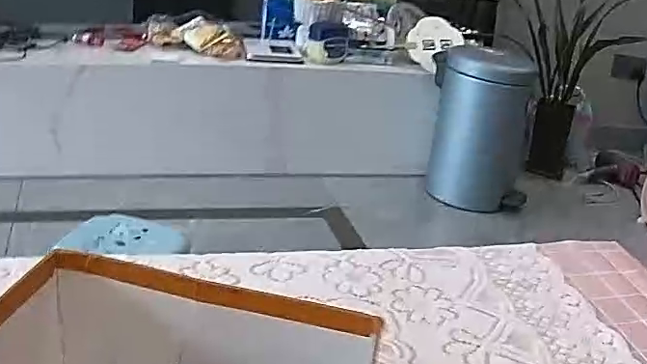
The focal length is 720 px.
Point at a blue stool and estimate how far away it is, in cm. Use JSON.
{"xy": [113, 233], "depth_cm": 124.4}
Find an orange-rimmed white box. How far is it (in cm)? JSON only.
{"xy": [107, 329], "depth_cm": 45.9}
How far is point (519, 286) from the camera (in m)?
0.669
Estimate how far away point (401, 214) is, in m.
1.740
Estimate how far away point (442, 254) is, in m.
0.717
